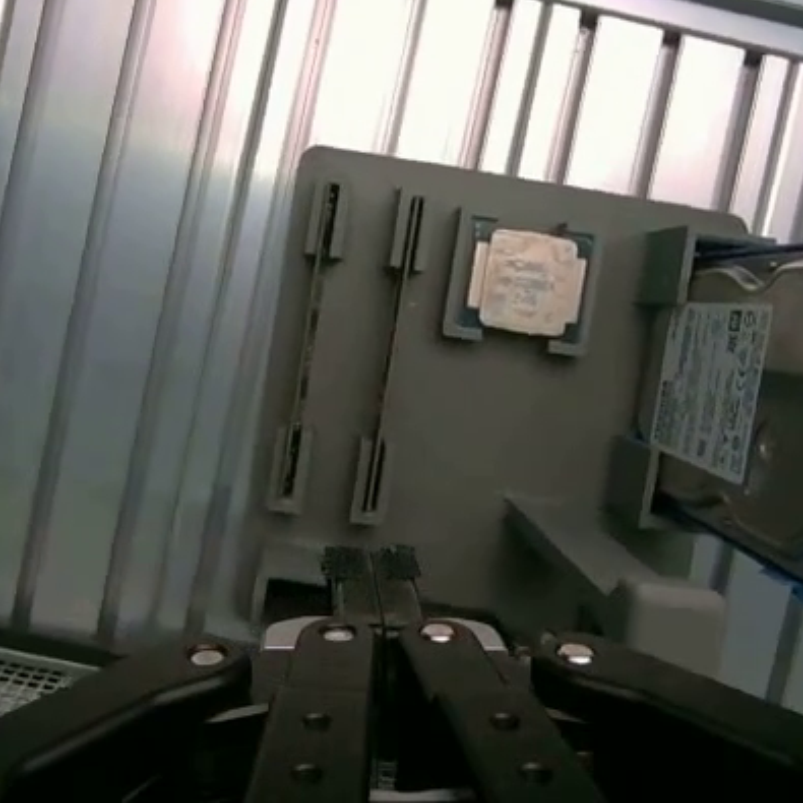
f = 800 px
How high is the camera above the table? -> 36.7 centimetres
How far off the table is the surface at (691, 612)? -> 14.3 centimetres
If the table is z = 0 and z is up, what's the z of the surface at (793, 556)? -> 13.2 centimetres
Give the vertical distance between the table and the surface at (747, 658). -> 0.0 centimetres
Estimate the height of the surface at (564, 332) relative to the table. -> 1.8 centimetres
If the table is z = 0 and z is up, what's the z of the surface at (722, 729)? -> 28.5 centimetres
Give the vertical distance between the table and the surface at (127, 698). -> 27.7 centimetres
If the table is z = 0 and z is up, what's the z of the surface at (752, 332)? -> 9.5 centimetres
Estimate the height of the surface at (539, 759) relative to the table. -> 29.2 centimetres
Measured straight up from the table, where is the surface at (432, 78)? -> 0.0 centimetres
